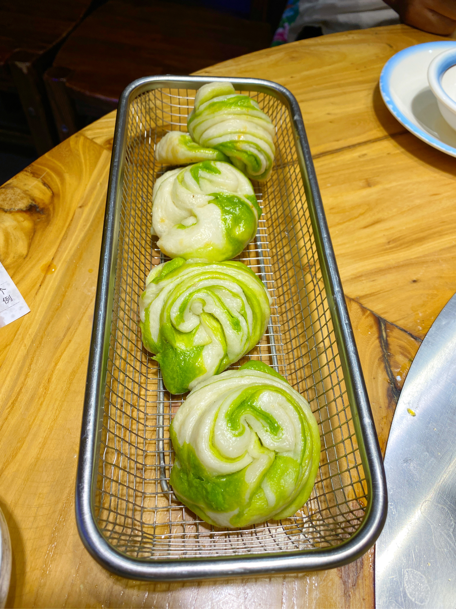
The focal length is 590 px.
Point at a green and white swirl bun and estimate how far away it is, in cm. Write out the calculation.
Location: (244, 447)
Opposite edges: (228, 527), (262, 362)
Apparent size = √((262 − 228)² + (527 − 362)²) = 168 px
True size ≈ 7.2 cm
Distance = focal length × true size ÷ apparent size = 590 × 7.2 ÷ 168 = 25.3 cm
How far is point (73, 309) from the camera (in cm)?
32.1
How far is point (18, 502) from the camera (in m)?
0.261
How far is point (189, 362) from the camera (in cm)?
27.9
